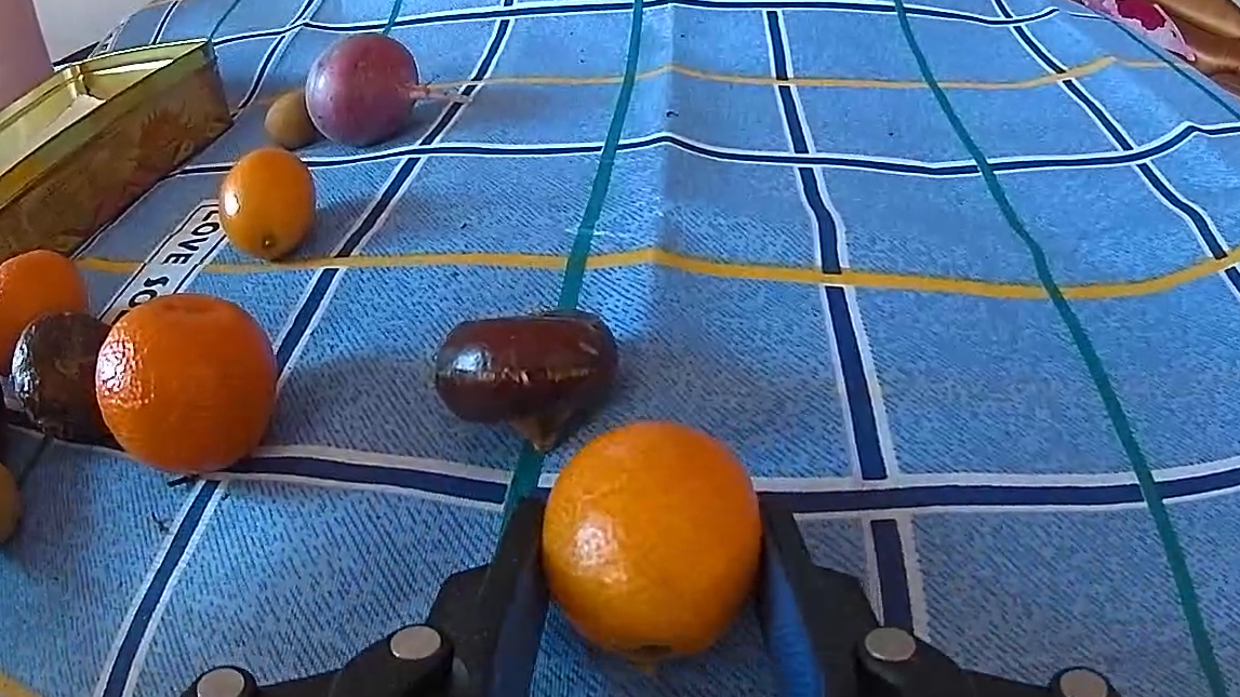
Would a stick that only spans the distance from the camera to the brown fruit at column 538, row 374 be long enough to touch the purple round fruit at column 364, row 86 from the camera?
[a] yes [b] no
[b]
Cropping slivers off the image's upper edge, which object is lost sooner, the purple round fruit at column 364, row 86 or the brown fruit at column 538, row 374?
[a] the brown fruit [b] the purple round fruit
[b]
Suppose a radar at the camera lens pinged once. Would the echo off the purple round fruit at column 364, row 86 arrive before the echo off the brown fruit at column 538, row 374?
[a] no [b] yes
[a]
